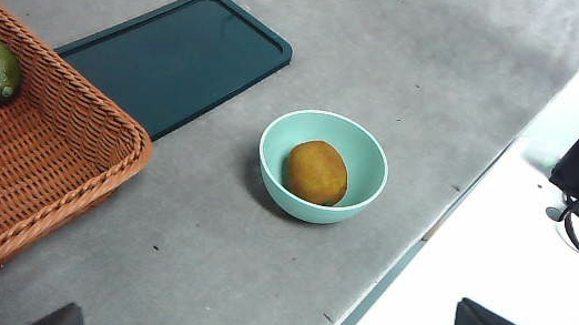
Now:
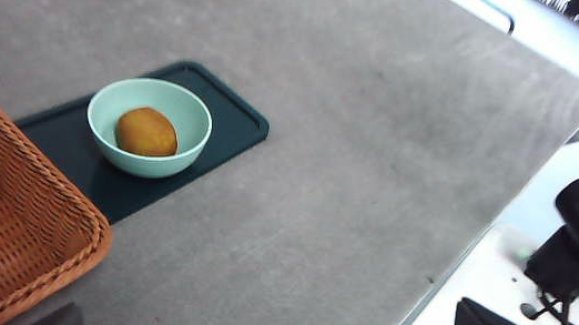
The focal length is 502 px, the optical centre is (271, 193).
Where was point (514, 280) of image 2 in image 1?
[539, 186]
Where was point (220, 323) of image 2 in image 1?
[256, 228]
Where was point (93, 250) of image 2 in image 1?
[136, 157]
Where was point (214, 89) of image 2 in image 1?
[236, 17]
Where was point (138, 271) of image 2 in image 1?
[176, 184]
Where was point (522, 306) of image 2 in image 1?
[548, 210]
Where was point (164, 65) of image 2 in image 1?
out of view
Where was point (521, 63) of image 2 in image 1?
out of view
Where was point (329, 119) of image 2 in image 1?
[352, 42]
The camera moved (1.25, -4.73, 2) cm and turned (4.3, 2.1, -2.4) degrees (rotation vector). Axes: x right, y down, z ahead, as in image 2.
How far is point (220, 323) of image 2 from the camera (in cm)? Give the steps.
Same point in image 1: (256, 228)
Lens distortion: small
With the camera's turn undone = (256, 228) rotated by (-4.3, -2.1, 2.4) degrees = (235, 265)
Disparity in y = 265 - 323 = -58 px
Pixels from centre = 265 - 193 = 72 px
Depth = (focal length * move down - pixels from centre * move ahead) / disparity = (502 * (-4.73) - 72 * 2) / (-58) = (-2374.46 - 144) / (-58) = -2518.46 / (-58) = 43.4 cm
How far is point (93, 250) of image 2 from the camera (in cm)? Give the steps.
Same point in image 1: (136, 157)
Lens distortion: small
With the camera's turn undone = (136, 157) rotated by (-4.3, -2.1, 2.4) degrees = (117, 189)
Disparity in y = 189 - 250 = -61 px
Pixels from centre = 189 - 193 = -4 px
Depth = (focal length * move down - pixels from centre * move ahead) / disparity = (502 * (-4.73) - (-4) * 2) / (-61) = (-2374.46 - (-8)) / (-61) = -2366.46 / (-61) = 38.8 cm
